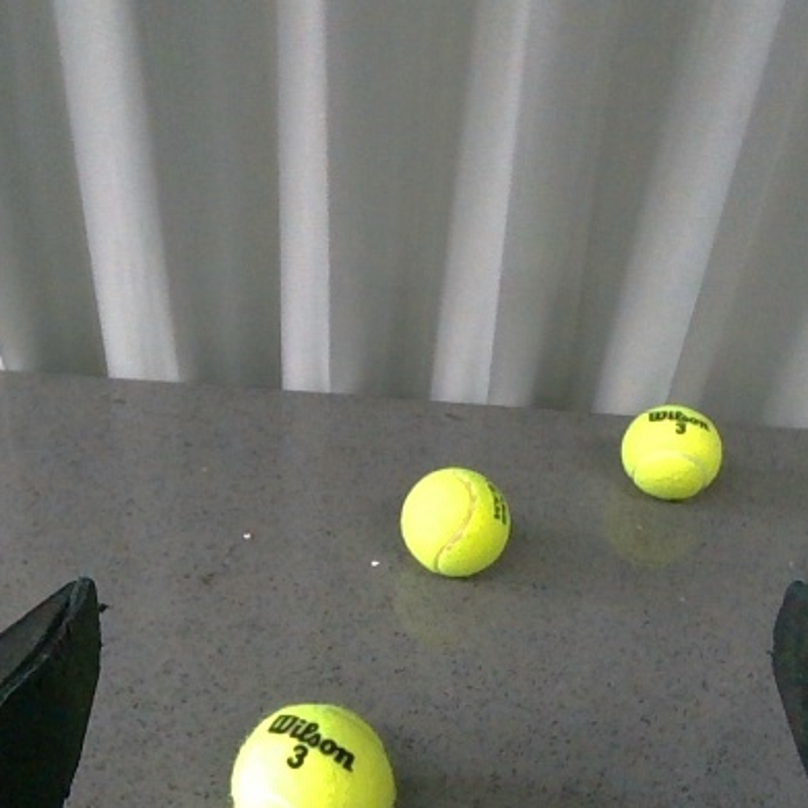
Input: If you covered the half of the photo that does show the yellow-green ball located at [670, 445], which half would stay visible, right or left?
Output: left
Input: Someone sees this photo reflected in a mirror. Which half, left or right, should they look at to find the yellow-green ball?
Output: left
